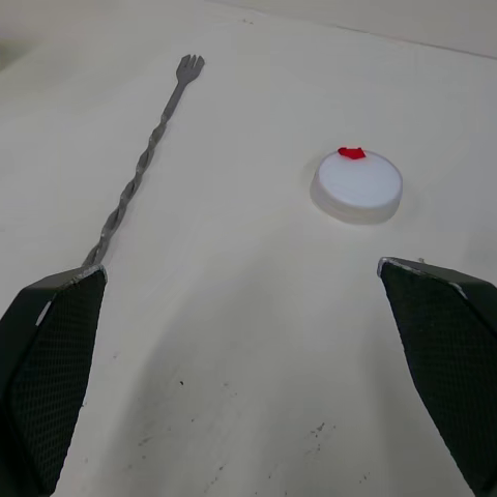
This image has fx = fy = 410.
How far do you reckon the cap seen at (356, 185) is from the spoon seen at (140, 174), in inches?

It's about 3.9 in.

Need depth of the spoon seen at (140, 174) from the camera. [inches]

Roughly 7.6 in.

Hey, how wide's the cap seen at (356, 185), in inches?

Close to 1.5 in.

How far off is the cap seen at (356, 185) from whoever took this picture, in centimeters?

Its depth is about 17.3 cm.

